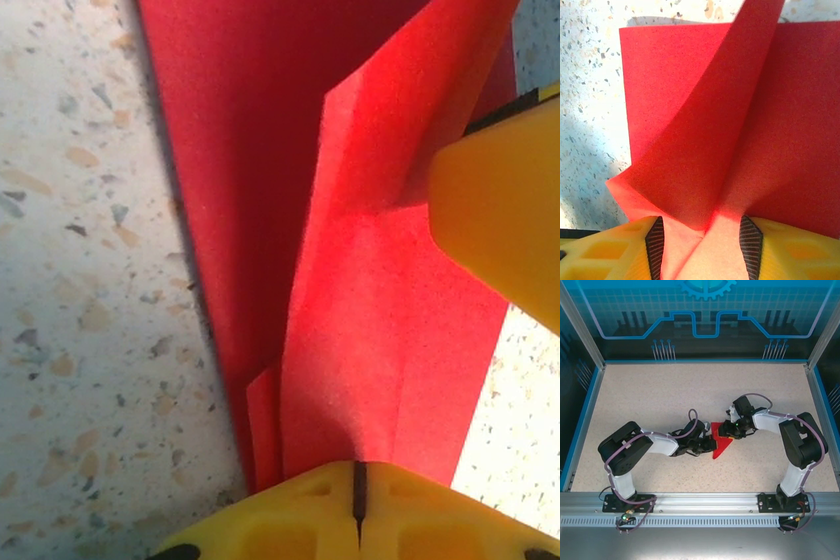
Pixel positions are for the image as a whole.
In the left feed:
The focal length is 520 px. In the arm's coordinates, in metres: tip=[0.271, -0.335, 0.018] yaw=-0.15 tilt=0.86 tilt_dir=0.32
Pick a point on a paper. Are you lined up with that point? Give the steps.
Paper: pixel (380, 317)
Going straight down, the gripper lands at: (334, 477)
Offset right in the image ≈ 0.007 m
Offset up in the image ≈ 0.030 m
Image right, in the arm's axes = (cos(yaw), sin(yaw)) = (cos(-0.15), sin(-0.15)) = (0.989, -0.149)
Image up, in the arm's axes = (-sin(yaw), cos(yaw)) = (0.149, 0.989)
Move = offset right × image right + offset up × image up = 0.007 × (0.989, -0.149) + 0.030 × (0.149, 0.989) = (0.011, 0.029) m
Target = tip + move = (0.271, -0.335) + (0.011, 0.029) = (0.282, -0.306) m
Distance to move = √(0.011² + 0.029²) = 0.031 m
Lined up (within 0.02 m)? 0.031 ≥ 0.02, so no
